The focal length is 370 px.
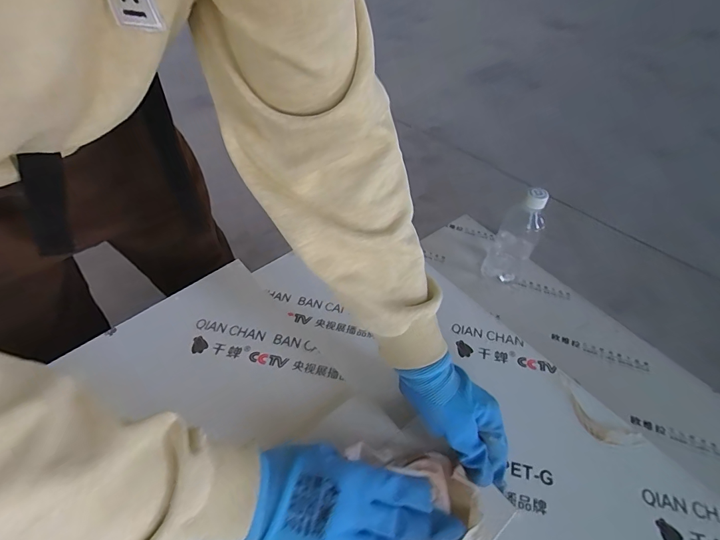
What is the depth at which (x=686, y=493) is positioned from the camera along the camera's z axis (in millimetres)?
381

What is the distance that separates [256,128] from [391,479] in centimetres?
30.6

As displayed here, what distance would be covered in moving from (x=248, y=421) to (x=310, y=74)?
1.169ft

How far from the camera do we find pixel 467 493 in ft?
1.096

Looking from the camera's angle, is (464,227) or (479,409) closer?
(479,409)

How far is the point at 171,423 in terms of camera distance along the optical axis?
0.277 meters

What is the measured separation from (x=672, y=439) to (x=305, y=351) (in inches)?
19.69

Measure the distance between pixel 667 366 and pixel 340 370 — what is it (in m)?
0.491

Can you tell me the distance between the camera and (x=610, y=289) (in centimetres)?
140.7

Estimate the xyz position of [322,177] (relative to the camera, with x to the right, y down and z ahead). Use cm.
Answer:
(-3.0, -7.5, 30.5)

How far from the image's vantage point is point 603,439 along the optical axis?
415 mm

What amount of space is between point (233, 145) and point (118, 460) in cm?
23.2

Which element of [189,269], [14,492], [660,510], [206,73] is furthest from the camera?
[189,269]

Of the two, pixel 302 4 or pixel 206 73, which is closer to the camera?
pixel 302 4

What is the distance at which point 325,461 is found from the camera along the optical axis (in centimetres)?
30.4

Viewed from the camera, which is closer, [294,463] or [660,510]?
[294,463]

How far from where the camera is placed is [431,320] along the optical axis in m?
0.331

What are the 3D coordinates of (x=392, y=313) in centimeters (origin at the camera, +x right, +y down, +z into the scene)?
(2.6, 3.6, 30.6)

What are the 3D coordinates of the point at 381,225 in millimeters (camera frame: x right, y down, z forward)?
(18, -37, 310)

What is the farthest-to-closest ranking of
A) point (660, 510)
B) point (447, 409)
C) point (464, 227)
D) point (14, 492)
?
point (464, 227) > point (660, 510) > point (447, 409) > point (14, 492)

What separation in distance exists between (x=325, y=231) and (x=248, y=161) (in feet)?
0.274

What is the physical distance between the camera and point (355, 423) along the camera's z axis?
1.317 feet

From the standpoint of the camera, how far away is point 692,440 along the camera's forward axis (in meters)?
0.493
